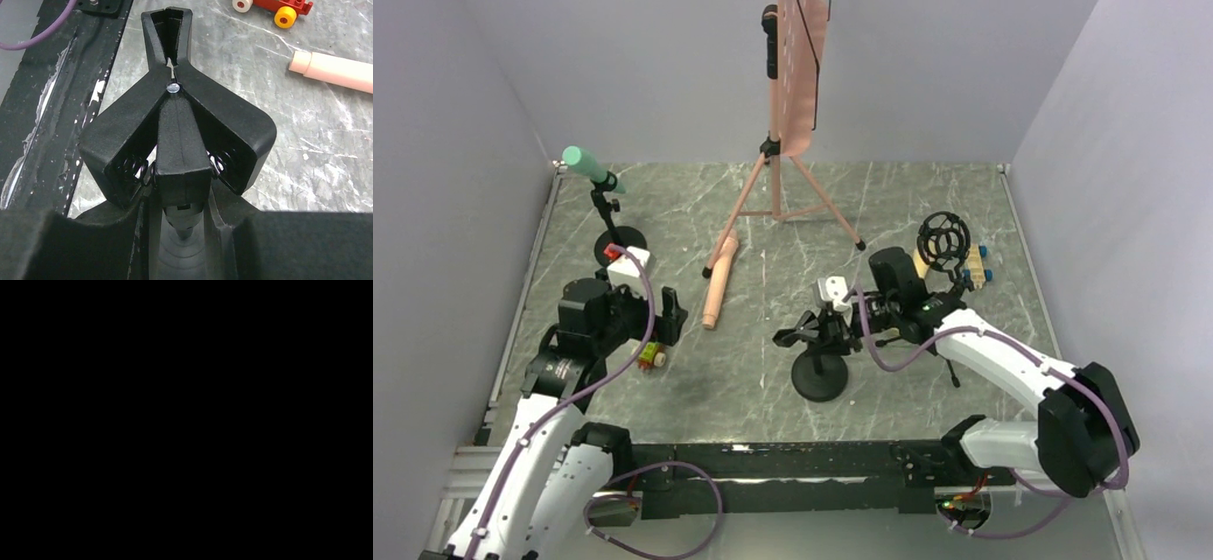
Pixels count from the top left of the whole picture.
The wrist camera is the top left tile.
**Question:** Would moving the gripper 20 inches in its pointing direction leave it still before the pale pink microphone at column 364, row 75? (Y/N)
**Answer:** N.

**Question:** how far is the pale pink microphone at column 364, row 75 off the gripper centerline, left or right? (in inches) Tell me briefly.
**Answer:** About 8.3 inches to the right, I think.

